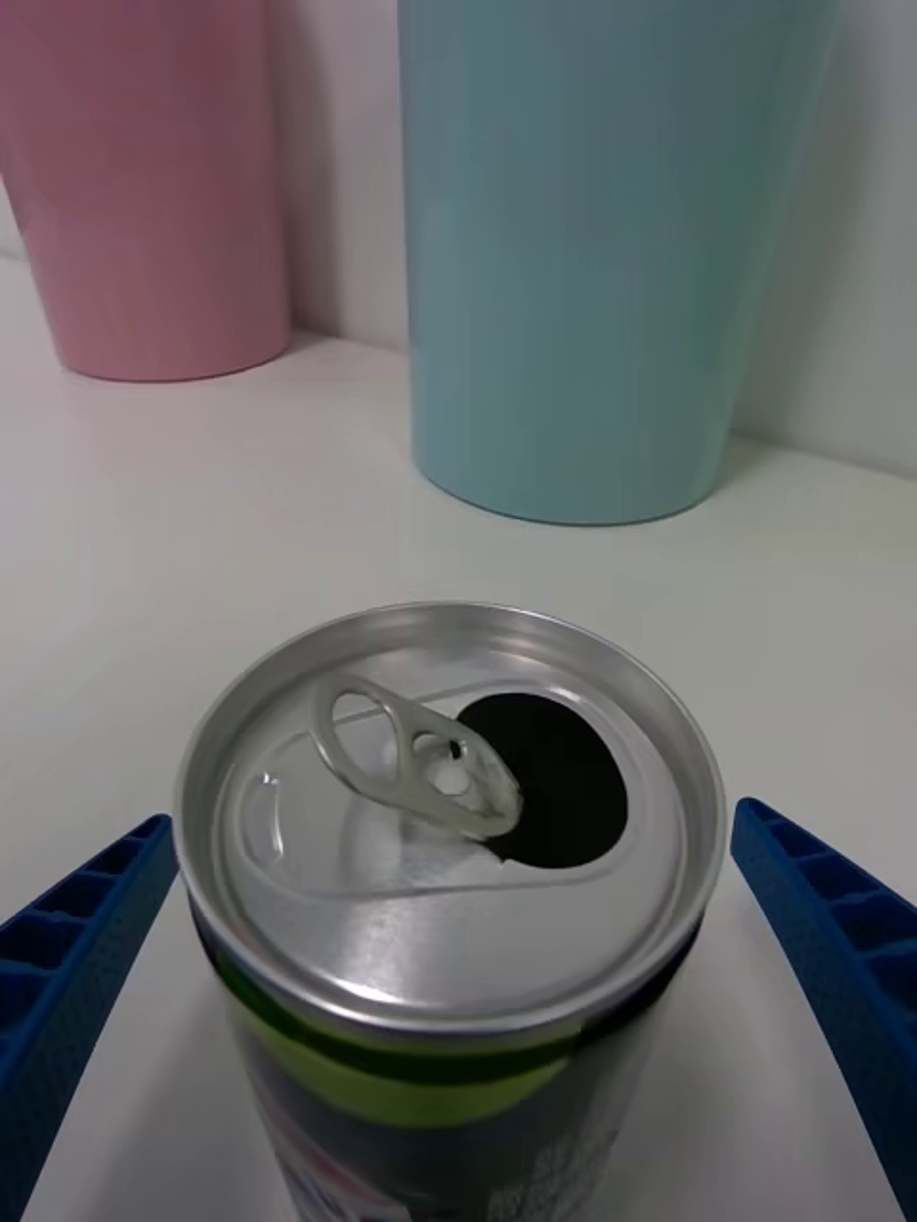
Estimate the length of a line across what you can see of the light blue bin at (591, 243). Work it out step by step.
True size ≈ 13.9 cm
Opposite edges: (409, 261), (768, 261)
Size in pixels = 768 − 409 = 359 px
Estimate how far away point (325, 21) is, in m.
0.417
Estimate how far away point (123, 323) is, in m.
0.431
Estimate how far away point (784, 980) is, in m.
0.162
